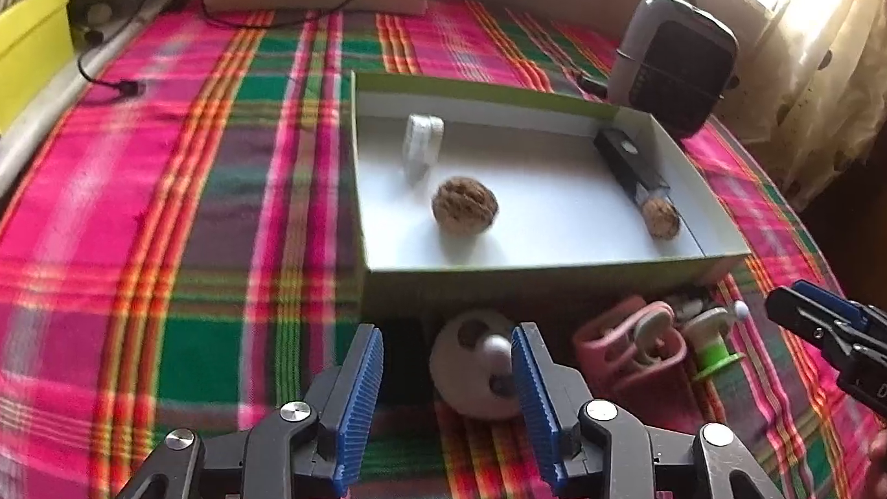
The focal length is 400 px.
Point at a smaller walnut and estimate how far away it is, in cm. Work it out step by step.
Position in the image: (466, 208)
Edge pixels: (435, 193), (492, 221)
Size in pixels = √((492 − 435)² + (221 − 193)²) = 64 px
Physical size ≈ 3.0 cm
Depth = focal length × physical size ÷ size in pixels = 400 × 3.0 ÷ 64 = 18.8 cm
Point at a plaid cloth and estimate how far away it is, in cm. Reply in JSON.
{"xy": [167, 270], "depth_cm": 14.8}
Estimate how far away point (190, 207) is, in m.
0.173
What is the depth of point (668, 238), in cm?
23.0
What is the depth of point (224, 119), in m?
0.219
